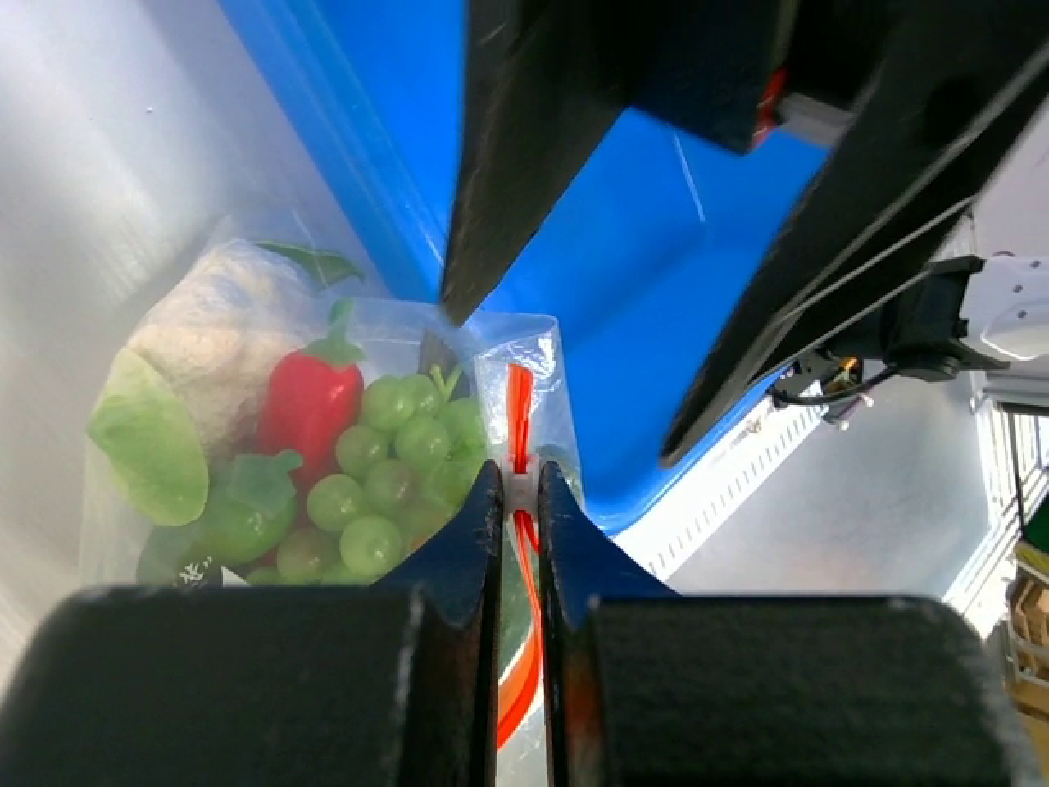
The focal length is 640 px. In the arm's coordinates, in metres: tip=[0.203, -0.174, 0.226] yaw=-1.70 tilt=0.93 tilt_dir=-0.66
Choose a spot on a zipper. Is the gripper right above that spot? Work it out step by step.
Zipper: at (520, 410)
Where the gripper would land: (390, 428)
Offset right in the picture ≈ -0.001 m
Offset up in the picture ≈ 0.015 m
Picture right, in the arm's axes = (cos(yaw), sin(yaw)) = (cos(-1.70), sin(-1.70)) = (-0.129, -0.992)
Picture up, in the arm's axes = (-sin(yaw), cos(yaw)) = (0.992, -0.129)
Move = offset right × picture right + offset up × picture up = -0.001 × (-0.129, -0.992) + 0.015 × (0.992, -0.129) = (0.015, -0.001) m
Target = tip + move = (0.203, -0.174) + (0.015, -0.001) = (0.218, -0.175) m
Length of the move = √(0.015² + (-0.001)²) = 0.015 m
Lined up (within 0.02 m)? 0.015 < 0.02, so yes
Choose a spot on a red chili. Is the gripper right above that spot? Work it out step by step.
Red chili: at (312, 402)
Where the gripper would land: (390, 428)
Offset right in the picture ≈ -0.021 m
Offset up in the picture ≈ 0.009 m
Picture right, in the arm's axes = (cos(yaw), sin(yaw)) = (cos(-1.70), sin(-1.70)) = (-0.129, -0.992)
Picture up, in the arm's axes = (-sin(yaw), cos(yaw)) = (0.992, -0.129)
Move = offset right × picture right + offset up × picture up = -0.021 × (-0.129, -0.992) + 0.009 × (0.992, -0.129) = (0.012, 0.020) m
Target = tip + move = (0.203, -0.174) + (0.012, 0.020) = (0.215, -0.154) m
Length of the move = √(0.012² + 0.020²) = 0.023 m
Lined up (within 0.02 m)? 0.023 ≥ 0.02, so no
